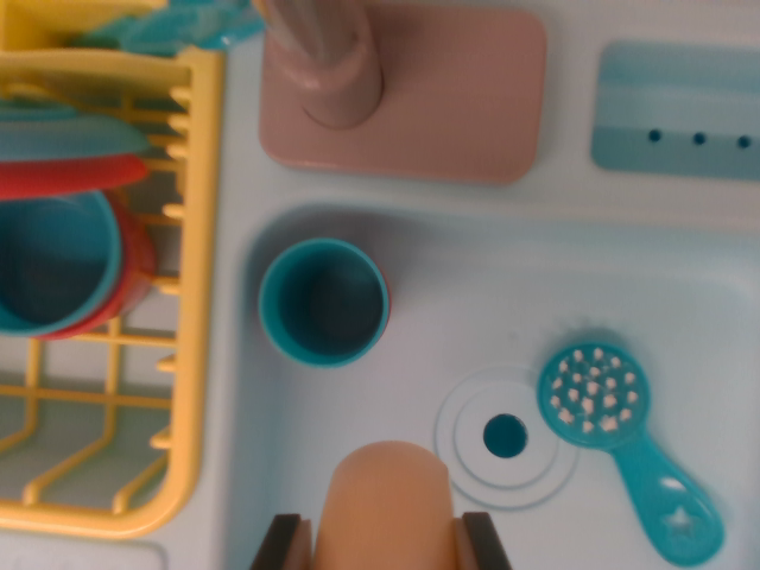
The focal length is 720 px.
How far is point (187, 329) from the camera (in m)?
0.23
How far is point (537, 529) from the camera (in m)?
0.30
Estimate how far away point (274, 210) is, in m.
0.24
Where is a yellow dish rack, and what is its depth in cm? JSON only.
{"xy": [93, 80], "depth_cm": 25.3}
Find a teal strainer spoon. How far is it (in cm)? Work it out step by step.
Location: (591, 385)
Edge pixels: (558, 354), (721, 543)
Apparent size = √((721 − 558)² + (543 − 354)²) = 250 px
Physical size ≈ 9.6 cm
Depth = focal length × physical size ÷ apparent size = 720 × 9.6 ÷ 250 = 27.6 cm
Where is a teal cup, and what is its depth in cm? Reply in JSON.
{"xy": [323, 296], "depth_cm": 28.5}
